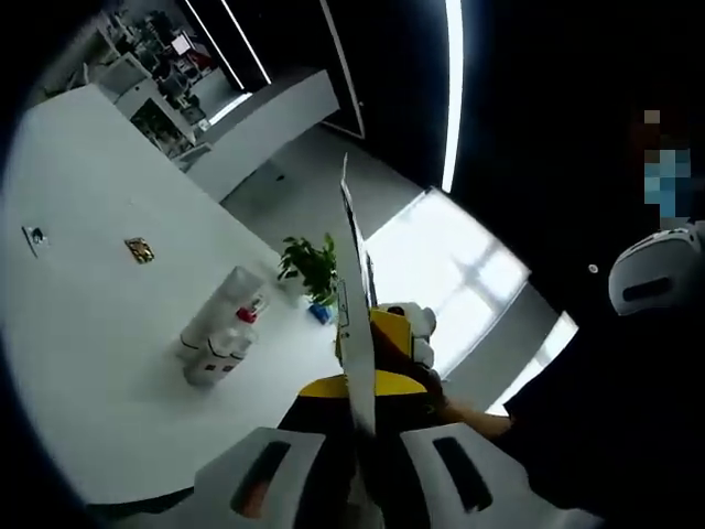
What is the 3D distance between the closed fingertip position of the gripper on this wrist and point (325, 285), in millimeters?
1030

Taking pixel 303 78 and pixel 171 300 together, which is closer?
pixel 171 300

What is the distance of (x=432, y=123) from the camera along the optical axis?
2350 millimetres

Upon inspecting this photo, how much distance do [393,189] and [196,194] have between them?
2.648 metres

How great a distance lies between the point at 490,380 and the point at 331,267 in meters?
2.177

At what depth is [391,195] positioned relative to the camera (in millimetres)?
3045

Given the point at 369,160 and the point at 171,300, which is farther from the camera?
the point at 369,160

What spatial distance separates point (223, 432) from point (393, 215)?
2.925m

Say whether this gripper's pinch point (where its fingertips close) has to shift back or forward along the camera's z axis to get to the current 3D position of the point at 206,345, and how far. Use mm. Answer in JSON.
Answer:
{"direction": "forward", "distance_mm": 122}

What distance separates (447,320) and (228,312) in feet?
8.090

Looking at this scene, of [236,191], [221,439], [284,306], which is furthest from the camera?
[236,191]

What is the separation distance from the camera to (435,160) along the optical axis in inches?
110.07

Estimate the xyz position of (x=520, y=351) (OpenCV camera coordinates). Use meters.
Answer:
(1.839, 0.969, 2.020)

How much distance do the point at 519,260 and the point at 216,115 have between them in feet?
23.452

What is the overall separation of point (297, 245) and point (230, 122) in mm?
2407

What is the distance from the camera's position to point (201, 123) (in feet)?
11.223

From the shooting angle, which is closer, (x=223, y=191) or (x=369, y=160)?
(x=223, y=191)

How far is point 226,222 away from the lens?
104.3 cm

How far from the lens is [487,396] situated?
1.942m

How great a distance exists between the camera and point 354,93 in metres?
2.521

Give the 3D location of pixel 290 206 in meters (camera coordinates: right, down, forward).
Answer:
(-0.963, -0.839, 3.204)

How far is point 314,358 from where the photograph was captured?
2.541 feet

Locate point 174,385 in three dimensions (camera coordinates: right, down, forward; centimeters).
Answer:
(-24.6, 16.2, 21.0)

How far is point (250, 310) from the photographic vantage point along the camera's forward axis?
12.40 inches

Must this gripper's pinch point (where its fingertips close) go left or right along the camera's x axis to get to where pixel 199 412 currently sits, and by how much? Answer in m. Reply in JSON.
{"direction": "left", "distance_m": 0.211}

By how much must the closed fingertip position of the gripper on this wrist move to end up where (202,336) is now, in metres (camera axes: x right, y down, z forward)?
(-0.216, 0.051, 0.141)

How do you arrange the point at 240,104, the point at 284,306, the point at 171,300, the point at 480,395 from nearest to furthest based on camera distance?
the point at 171,300
the point at 284,306
the point at 480,395
the point at 240,104
